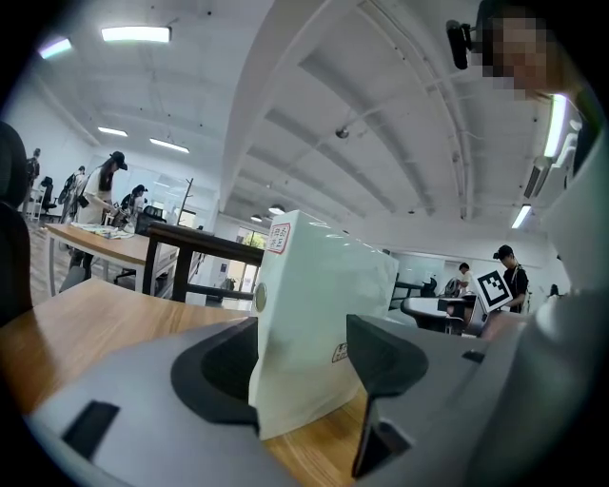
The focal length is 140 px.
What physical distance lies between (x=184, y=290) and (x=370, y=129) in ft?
10.970

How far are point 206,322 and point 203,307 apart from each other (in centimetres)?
10.2

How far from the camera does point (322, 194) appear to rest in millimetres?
5558

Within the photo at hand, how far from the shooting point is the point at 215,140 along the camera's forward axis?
132.00 inches

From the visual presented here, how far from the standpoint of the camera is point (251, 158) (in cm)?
405.8

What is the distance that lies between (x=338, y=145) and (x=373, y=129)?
1.122m

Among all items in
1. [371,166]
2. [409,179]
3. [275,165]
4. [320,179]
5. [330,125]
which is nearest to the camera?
[330,125]

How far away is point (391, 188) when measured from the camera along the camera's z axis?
161.65 inches

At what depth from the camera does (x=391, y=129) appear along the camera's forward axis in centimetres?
209.5

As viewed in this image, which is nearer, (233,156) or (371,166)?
(233,156)

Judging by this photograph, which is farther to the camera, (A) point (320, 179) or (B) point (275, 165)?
(A) point (320, 179)

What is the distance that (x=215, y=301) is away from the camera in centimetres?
650.4

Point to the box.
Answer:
(324, 305)

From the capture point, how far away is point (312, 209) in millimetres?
6883

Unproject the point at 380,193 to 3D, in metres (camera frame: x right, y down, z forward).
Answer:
(2.738, -1.848, 4.638)

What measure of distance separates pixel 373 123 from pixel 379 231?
16.014 feet

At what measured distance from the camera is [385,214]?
5936 millimetres

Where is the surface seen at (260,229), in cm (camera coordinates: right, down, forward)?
(-213.1, -75.3, 686.9)
